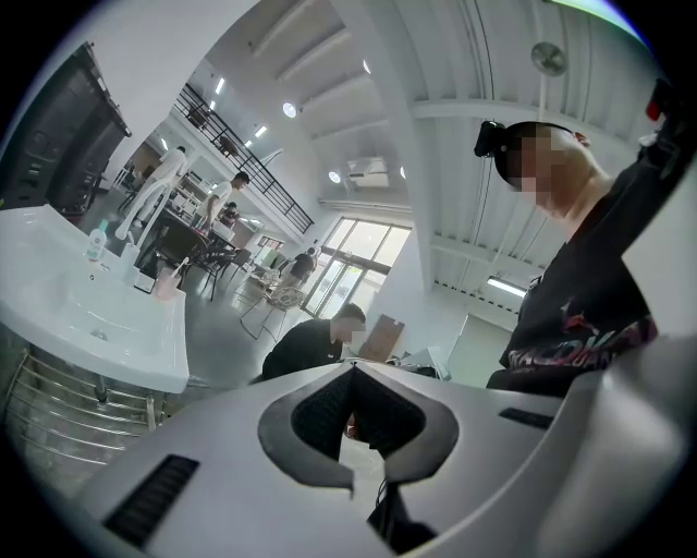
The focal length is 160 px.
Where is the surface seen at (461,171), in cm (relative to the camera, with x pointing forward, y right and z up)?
(134.1, 113.7, 112.0)

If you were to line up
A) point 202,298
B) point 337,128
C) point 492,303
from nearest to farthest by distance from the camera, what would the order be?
point 202,298 → point 492,303 → point 337,128

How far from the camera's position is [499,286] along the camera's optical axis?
1.978m

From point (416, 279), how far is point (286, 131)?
6.054m

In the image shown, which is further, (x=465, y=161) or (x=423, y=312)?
(x=423, y=312)

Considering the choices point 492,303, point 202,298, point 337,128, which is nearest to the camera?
point 202,298

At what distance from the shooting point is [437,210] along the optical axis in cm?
201.9

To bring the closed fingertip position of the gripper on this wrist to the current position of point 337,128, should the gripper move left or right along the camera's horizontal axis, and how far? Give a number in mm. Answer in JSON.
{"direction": "left", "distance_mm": 429}

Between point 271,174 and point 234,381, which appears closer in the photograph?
point 234,381

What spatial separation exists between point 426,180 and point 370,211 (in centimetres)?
420.6

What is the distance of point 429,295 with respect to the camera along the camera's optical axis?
374.9 cm

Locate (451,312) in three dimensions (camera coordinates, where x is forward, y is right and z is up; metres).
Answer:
(3.404, 2.288, -0.748)

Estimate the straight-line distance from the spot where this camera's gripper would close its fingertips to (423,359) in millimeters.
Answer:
156

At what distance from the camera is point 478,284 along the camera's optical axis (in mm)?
2790

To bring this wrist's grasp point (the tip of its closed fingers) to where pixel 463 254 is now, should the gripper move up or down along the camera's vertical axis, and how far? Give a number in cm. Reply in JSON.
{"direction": "up", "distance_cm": 42.7}

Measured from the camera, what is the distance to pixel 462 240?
219.4cm

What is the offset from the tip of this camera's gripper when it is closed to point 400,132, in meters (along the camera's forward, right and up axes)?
(1.027, 0.423, 1.354)

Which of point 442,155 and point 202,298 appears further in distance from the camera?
point 202,298

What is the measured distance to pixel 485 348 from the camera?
9.416ft

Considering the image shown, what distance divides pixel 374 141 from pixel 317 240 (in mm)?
3819

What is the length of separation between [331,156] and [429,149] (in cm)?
482.5

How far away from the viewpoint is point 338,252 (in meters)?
5.799

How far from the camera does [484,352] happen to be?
2.845 m

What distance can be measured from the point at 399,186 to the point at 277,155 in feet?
13.499

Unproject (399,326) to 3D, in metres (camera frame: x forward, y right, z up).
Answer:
(3.744, 1.131, -1.110)

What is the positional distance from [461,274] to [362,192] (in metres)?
4.385

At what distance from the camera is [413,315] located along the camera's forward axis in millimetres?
3748
